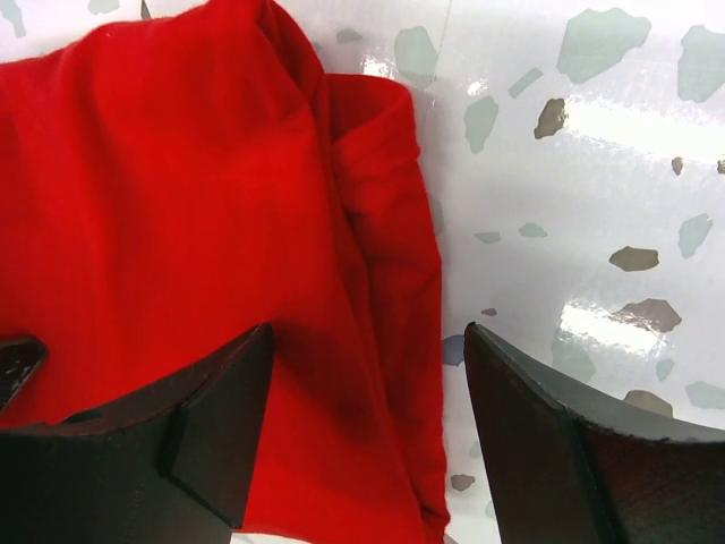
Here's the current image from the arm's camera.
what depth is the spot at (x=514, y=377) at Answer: 9.7 cm
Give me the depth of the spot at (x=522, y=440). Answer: 9.2 cm
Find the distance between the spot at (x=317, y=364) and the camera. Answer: 15.9 cm
